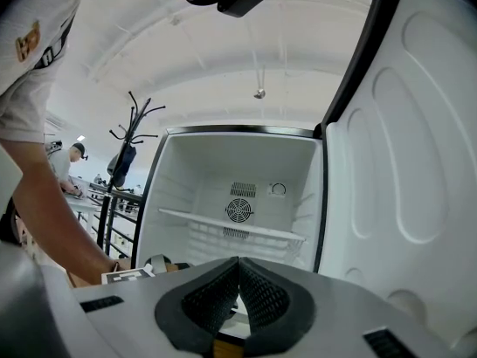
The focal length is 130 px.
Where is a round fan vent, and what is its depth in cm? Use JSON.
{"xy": [239, 211], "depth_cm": 47.1}
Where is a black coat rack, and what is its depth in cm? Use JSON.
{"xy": [128, 140], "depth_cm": 91.9}
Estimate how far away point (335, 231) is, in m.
0.136
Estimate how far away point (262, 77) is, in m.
2.157
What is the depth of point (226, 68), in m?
2.237
